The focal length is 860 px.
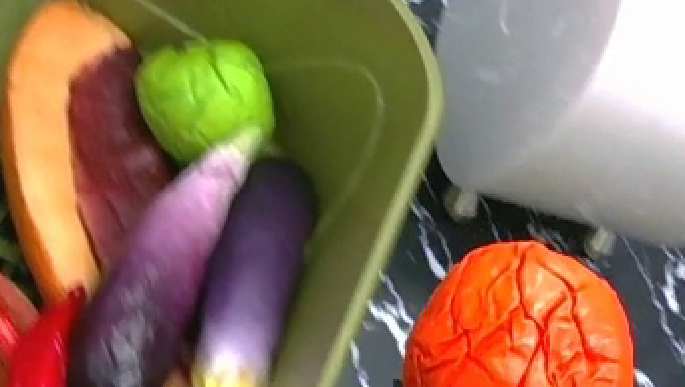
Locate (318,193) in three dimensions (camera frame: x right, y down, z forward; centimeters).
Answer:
(-1.1, 0.1, 49.9)

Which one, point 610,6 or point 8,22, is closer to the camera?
point 610,6

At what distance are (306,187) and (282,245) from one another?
64 mm

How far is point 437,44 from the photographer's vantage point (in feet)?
2.05

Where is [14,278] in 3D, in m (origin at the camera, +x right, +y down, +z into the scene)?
(-0.156, 0.043, 0.456)

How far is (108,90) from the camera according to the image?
0.49 meters

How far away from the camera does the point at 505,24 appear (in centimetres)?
53.5

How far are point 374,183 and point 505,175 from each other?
0.384 ft

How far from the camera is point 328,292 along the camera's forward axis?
390 millimetres

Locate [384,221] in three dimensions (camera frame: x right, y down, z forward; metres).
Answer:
(0.019, 0.012, 0.380)

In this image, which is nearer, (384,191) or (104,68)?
(384,191)

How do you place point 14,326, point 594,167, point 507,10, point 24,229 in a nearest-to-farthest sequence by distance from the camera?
1. point 14,326
2. point 24,229
3. point 594,167
4. point 507,10

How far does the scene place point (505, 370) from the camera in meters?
0.12

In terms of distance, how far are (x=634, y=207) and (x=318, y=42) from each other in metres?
0.22

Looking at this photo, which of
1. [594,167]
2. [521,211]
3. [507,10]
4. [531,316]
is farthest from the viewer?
[521,211]

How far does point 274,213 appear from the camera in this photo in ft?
1.48

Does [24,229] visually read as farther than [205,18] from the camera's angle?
No

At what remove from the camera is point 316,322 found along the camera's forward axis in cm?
37.9

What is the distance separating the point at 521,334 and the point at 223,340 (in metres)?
0.28

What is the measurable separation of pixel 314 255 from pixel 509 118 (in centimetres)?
14.3

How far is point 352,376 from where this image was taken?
0.53 metres

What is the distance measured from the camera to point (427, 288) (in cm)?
57.7

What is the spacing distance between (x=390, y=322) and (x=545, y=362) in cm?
43.7
